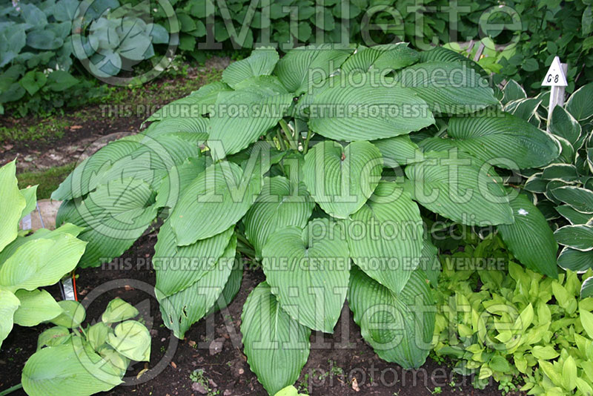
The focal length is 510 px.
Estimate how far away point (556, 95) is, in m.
2.11
